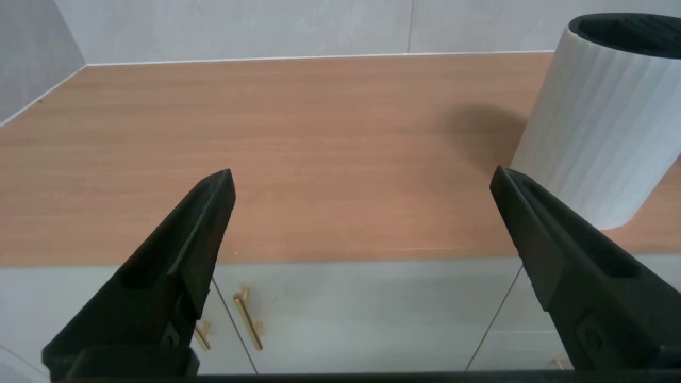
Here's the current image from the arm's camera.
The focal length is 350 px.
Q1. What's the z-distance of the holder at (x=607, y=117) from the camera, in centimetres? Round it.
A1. Roughly 33 cm.

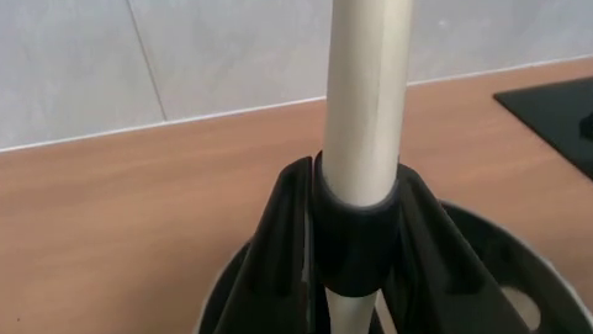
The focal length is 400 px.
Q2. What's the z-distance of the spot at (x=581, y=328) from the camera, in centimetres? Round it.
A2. Roughly 13 cm.

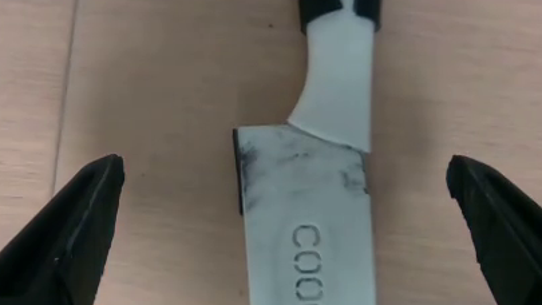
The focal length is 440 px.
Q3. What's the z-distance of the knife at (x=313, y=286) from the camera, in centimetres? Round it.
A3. Roughly 16 cm.

